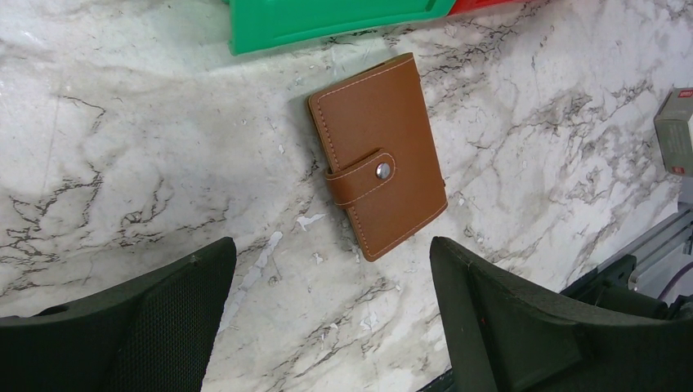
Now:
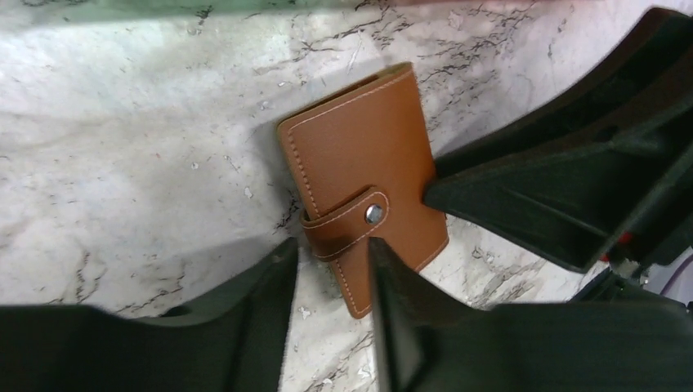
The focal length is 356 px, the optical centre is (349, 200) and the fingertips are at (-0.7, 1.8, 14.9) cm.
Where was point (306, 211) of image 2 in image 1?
[329, 165]
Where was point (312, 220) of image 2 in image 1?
[334, 173]
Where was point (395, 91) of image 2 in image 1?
[400, 75]
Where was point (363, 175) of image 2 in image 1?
[374, 139]
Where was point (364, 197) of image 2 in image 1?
[374, 156]
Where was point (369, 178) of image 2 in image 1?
[379, 142]
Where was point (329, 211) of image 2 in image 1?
[347, 166]
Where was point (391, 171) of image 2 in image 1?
[397, 138]
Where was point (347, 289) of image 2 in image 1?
[361, 234]
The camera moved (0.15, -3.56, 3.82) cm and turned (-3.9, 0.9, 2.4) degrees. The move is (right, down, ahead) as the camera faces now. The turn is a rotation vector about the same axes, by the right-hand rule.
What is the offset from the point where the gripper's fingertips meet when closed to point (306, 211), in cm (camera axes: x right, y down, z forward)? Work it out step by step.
Same point in image 1: (329, 165)
Lens distortion: small
With the camera's turn undone = (329, 165) rotated by (3.9, -0.9, -2.4) degrees = (321, 141)
Shift in y = 141 - 211 = -70 px
Pixels from centre = 141 - 200 = -59 px
Depth = (focal length * move down - pixels from centre * move ahead) / shift = (356 * (-3.56) - (-59) * 3.82) / (-70) = (-1267.36 - (-225.38)) / (-70) = -1041.98 / (-70) = 14.9 cm
Right of the camera = (x - centre x) * depth / focal length = (306 - 349) * 14.9 / 356 = -1.8 cm
Down from the camera = (y - centre y) * depth / focal length = (211 - 200) * 14.9 / 356 = 0.5 cm
From the fingertips = (right, down, depth) - fingertips = (-1.8, 0.5, 14.9) - (-0.7, 1.8, 14.9) = (-1.1, -1.3, 0.0) cm
Between the fingers? maybe
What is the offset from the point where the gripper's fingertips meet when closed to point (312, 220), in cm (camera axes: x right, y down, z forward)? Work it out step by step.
Same point in image 1: (334, 173)
Lens distortion: small
With the camera's turn undone = (334, 173) rotated by (3.9, -0.9, -2.4) degrees = (327, 149)
Shift in y = 149 - 220 = -71 px
Pixels from centre = 149 - 200 = -51 px
Depth = (focal length * move down - pixels from centre * move ahead) / shift = (356 * (-3.56) - (-51) * 3.82) / (-71) = (-1267.36 - (-194.82)) / (-71) = -1072.54 / (-71) = 15.1 cm
Right of the camera = (x - centre x) * depth / focal length = (312 - 349) * 15.1 / 356 = -1.6 cm
Down from the camera = (y - centre y) * depth / focal length = (220 - 200) * 15.1 / 356 = 0.8 cm
From the fingertips = (right, down, depth) - fingertips = (-1.6, 0.8, 15.1) - (-0.7, 1.8, 14.9) = (-0.9, -1.0, 0.2) cm
Between the fingers? maybe
